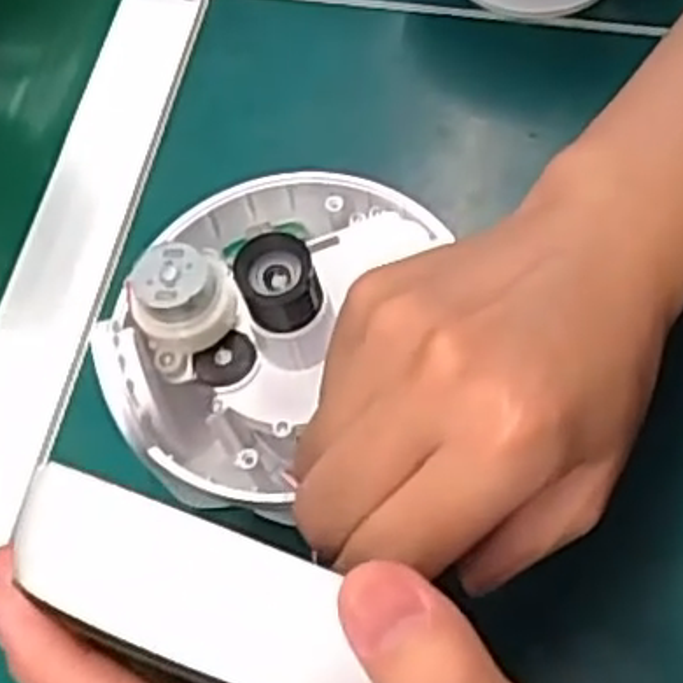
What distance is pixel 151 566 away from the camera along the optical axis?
23.8 cm

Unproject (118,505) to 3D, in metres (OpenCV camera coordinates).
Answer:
(-0.048, 0.035, 0.245)

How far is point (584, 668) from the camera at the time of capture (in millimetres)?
374

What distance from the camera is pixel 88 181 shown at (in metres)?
0.513

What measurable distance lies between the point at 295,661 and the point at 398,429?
0.060 m

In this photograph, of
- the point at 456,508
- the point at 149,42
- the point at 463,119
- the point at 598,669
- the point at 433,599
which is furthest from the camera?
the point at 149,42

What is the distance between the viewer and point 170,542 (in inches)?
9.36

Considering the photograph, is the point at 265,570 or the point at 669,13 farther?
the point at 669,13

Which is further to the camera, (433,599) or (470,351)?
(470,351)

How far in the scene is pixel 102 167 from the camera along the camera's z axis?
1.683 feet

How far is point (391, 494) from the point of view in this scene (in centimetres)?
26.7

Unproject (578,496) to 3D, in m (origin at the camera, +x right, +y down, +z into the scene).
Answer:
(0.064, 0.042, 0.287)

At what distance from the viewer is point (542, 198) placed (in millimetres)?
318

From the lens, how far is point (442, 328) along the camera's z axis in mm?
267

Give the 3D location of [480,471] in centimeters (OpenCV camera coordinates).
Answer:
(3.3, 3.1, 25.7)

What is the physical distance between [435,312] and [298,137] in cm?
23.2

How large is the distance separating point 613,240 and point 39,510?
16.2cm

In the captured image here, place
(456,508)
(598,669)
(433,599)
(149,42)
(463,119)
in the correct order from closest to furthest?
(433,599)
(456,508)
(598,669)
(463,119)
(149,42)

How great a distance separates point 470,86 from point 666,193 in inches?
7.64

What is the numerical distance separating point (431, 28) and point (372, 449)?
0.944 ft

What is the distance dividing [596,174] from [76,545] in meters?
0.175

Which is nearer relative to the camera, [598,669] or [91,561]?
[91,561]

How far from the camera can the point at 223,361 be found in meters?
0.363
